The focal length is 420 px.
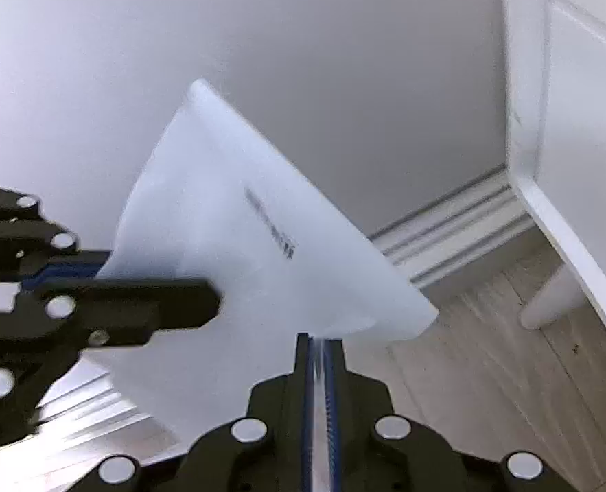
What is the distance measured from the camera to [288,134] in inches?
13.12

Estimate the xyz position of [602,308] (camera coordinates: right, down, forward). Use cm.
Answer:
(17.3, 3.5, 19.6)

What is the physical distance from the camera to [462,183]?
0.456 m

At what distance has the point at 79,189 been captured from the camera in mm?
304

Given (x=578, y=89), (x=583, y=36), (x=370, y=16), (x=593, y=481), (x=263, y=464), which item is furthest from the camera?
(x=593, y=481)

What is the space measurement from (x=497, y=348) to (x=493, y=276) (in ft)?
0.306

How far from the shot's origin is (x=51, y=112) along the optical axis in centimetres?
24.4

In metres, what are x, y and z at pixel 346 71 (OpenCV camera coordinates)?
(0.032, -0.132, 0.300)

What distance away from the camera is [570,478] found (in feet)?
1.091

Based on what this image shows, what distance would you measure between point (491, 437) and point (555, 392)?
3.52 inches

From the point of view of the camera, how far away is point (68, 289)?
0.123m

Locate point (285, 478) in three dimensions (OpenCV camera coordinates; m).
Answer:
(-0.003, 0.042, 0.067)

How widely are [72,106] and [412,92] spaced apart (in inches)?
10.51

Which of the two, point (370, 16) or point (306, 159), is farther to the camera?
point (306, 159)

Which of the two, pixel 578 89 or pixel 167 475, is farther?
pixel 578 89

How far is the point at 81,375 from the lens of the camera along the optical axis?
53.2 centimetres

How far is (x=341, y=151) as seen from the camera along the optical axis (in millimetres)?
367

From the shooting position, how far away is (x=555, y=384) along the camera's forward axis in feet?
1.290

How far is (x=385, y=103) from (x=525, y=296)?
0.976ft

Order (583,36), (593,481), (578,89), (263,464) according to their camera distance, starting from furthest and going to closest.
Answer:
(593,481)
(578,89)
(583,36)
(263,464)

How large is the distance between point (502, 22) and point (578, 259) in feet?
0.698

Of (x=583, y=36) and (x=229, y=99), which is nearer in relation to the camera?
(x=583, y=36)

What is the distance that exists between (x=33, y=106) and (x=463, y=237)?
433mm
